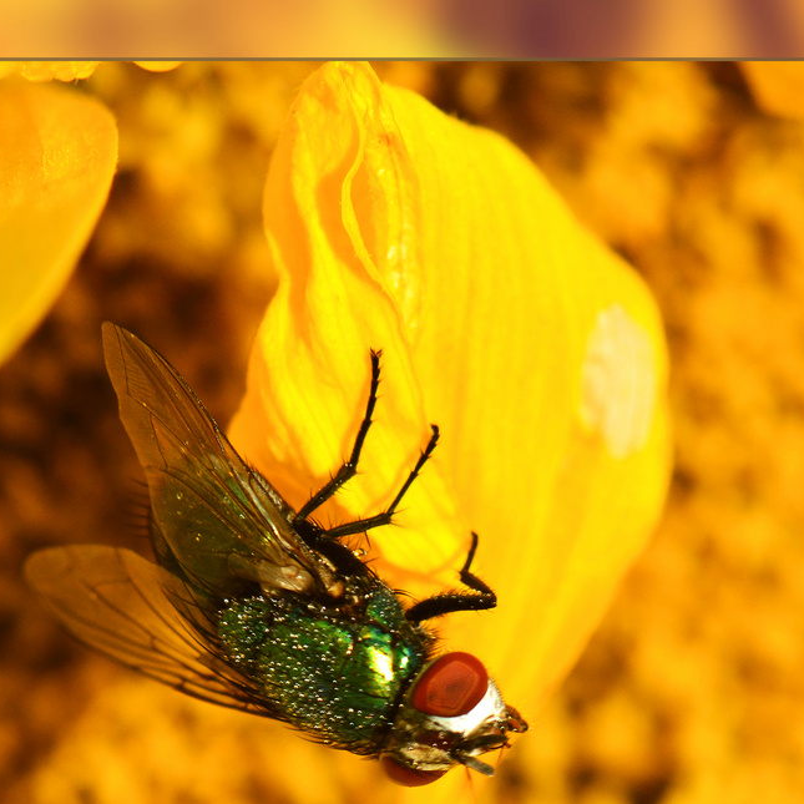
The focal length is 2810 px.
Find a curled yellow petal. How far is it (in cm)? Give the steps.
Position in the image: (456, 365)
Opposite edges: (323, 69), (583, 645)
Apparent size = sqrt((583 - 323)^2 + (645 - 69)^2) = 632 px
Actual size ≈ 1.1 cm
Depth = focal length * actual size / apparent size = 2810 * 1.1 / 632 = 4.9 cm
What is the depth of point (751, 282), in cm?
5.4
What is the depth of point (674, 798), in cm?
5.5
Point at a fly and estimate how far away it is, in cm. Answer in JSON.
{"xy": [272, 593], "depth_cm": 4.9}
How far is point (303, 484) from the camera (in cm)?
5.0
